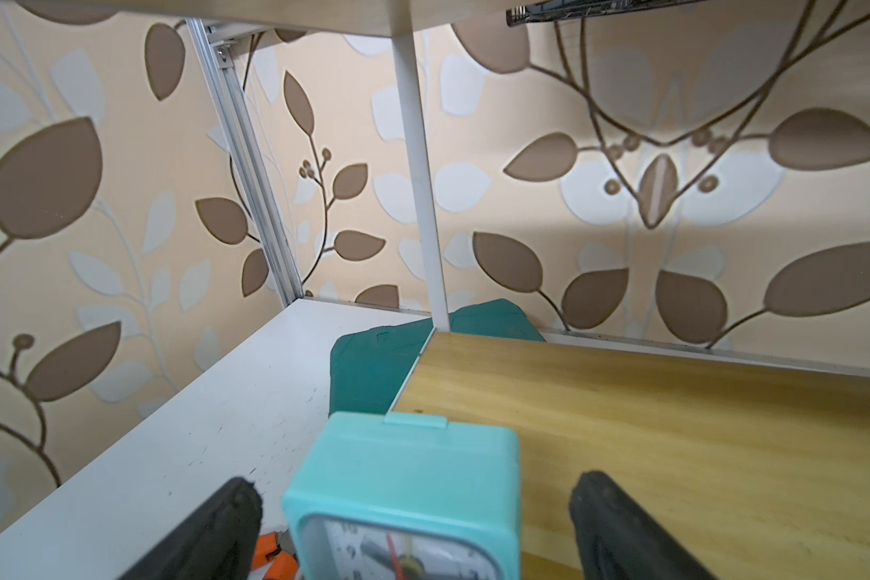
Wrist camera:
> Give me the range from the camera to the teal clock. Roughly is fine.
Looks like 9 centimeters.
